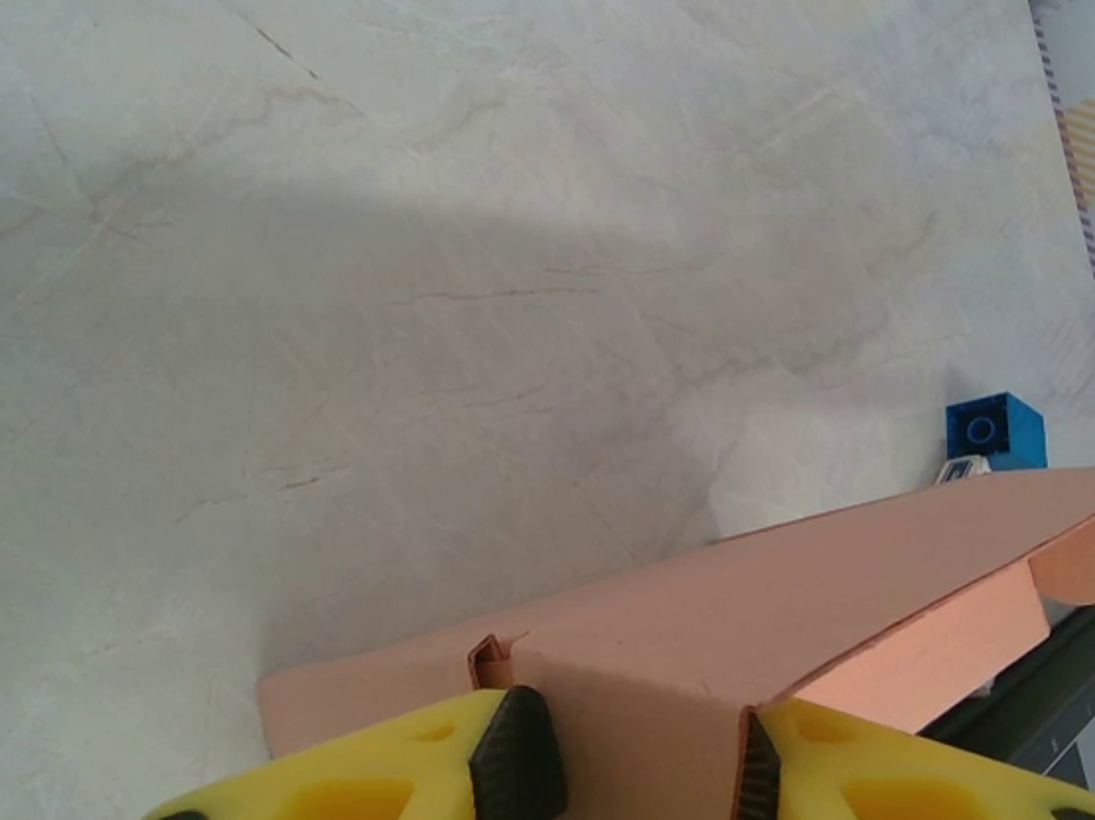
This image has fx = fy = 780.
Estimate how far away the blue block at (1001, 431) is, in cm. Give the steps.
Real size: about 4.4 cm
Opposite edges: (948, 434), (1043, 429)
Size in the image = sqrt((1043 - 948)^2 + (434 - 429)^2) = 95 px
Distance from the camera = focal length * real size / size in the image = 780 * 4.4 / 95 = 36.1 cm
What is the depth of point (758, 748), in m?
0.077
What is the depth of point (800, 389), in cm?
31.5
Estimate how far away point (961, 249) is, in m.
0.443
